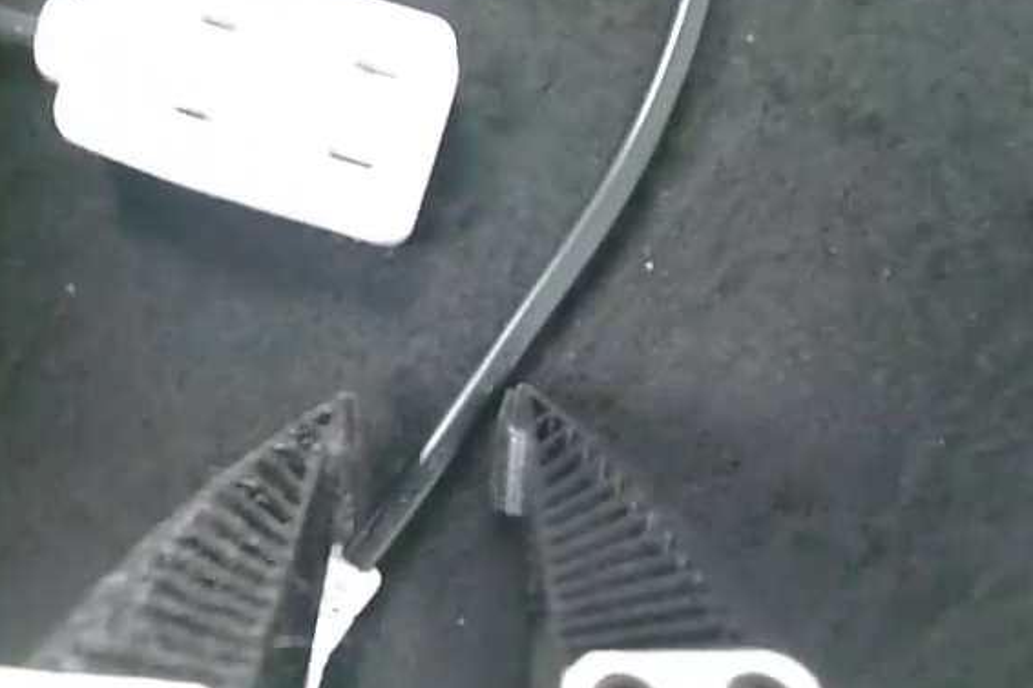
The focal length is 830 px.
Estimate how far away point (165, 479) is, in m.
0.130
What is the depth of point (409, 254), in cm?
12.7
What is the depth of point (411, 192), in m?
0.102
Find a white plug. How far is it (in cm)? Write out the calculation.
Position in the image: (263, 88)
Edge pixels: (39, 21), (439, 140)
Span in the image = √((439 - 39)² + (140 - 21)²) = 417 px
Actual span ≈ 5.3 cm
Depth = focal length · actual span / span in the image = 830 · 5.3 / 417 = 10.5 cm
